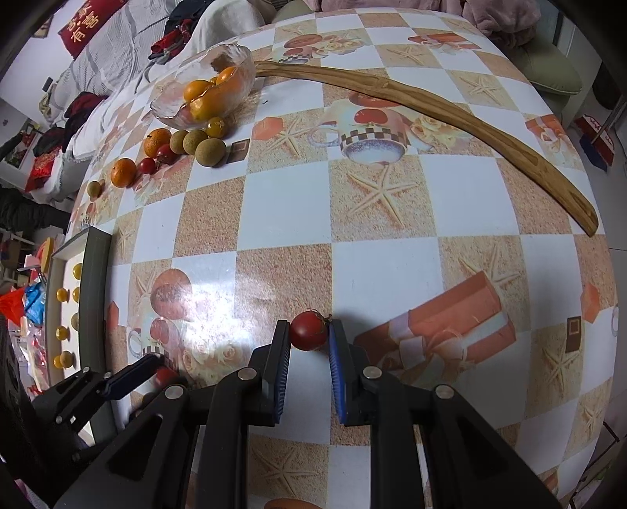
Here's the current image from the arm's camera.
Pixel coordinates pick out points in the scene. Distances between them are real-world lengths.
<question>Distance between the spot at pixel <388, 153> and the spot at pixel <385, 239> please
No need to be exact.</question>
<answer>7cm</answer>
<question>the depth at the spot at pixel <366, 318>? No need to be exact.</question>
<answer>13cm</answer>
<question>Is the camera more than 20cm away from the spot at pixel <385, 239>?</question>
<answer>No</answer>
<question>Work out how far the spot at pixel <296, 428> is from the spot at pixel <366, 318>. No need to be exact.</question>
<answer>8cm</answer>
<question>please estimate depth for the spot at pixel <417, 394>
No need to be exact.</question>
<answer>7cm</answer>
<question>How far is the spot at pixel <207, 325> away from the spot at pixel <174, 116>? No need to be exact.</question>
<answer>19cm</answer>
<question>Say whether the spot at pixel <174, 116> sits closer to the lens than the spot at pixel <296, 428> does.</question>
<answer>No</answer>
